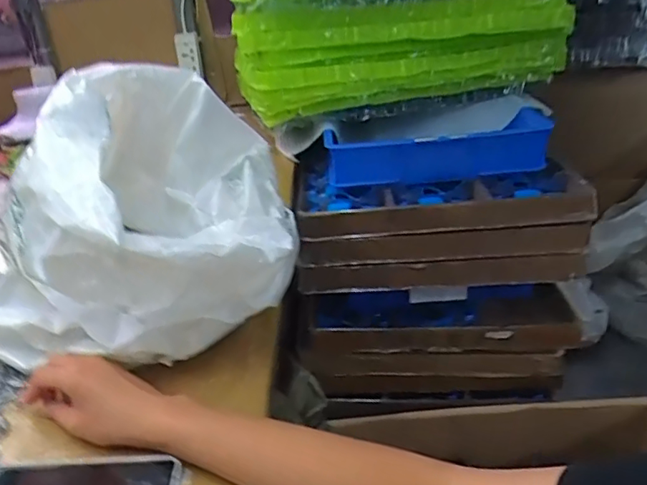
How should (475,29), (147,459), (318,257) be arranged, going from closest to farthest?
(147,459) < (318,257) < (475,29)

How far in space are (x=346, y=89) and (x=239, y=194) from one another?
0.427 m

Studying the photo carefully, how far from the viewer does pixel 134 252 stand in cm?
37.8

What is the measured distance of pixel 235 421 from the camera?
39.2cm

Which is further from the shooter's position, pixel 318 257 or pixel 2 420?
pixel 318 257

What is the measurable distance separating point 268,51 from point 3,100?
2.520 ft

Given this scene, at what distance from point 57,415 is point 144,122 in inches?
13.09

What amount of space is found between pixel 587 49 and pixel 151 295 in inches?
64.30

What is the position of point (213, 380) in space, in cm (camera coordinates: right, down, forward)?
(-10.2, 12.9, 48.9)

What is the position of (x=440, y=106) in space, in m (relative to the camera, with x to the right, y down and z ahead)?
(0.221, -0.259, 1.038)

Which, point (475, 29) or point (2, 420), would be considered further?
point (475, 29)

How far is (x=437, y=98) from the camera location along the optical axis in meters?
1.058

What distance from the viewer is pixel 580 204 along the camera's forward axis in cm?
86.7

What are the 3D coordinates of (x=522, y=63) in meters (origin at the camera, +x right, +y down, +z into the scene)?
(0.377, -0.343, 1.053)

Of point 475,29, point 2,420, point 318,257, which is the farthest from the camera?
point 475,29

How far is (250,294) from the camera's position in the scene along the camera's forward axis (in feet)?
1.600

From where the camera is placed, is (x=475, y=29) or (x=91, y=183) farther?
(x=475, y=29)

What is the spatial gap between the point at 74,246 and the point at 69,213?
2.5 cm

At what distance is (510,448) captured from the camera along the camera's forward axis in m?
0.960

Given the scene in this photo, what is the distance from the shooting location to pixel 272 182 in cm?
61.9

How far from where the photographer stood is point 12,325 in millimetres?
459

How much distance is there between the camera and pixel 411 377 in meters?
0.982

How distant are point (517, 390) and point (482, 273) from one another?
245 millimetres
